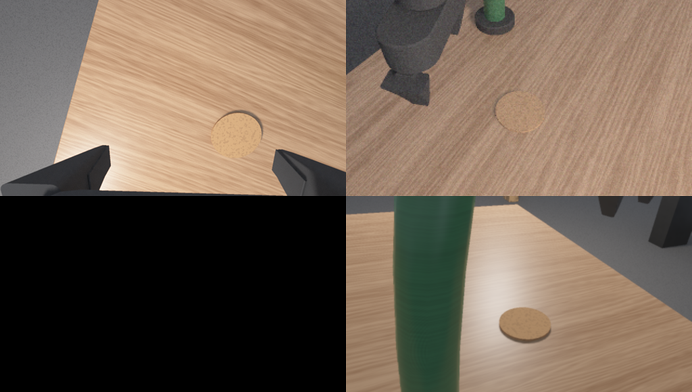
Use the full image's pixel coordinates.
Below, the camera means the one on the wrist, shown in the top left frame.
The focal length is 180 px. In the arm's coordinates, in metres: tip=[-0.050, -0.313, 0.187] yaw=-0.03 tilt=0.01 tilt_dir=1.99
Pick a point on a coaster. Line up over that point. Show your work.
Coaster: at (236, 135)
Going straight down, the gripper lands at: (183, 88)
Gap right in the image ~ 0.097 m
Gap up in the image ~ -0.083 m
Image right, in the arm's axes = (cos(yaw), sin(yaw)) = (cos(-0.03), sin(-0.03)) = (1.000, -0.030)
Image up, in the arm's axes = (-sin(yaw), cos(yaw)) = (0.030, 1.000)
Move = gap right * image right + gap up * image up = 0.097 * (1.000, -0.030) + (-0.083) * (0.030, 1.000) = (0.095, -0.086) m
Goal = tip + move = (-0.050, -0.313) + (0.095, -0.086) = (0.045, -0.399) m
Length of the move = sqrt(0.095**2 + (-0.086)**2) = 0.128 m
Lined up to begin with (within 0.02 m)? 0.128 >= 0.02, so no
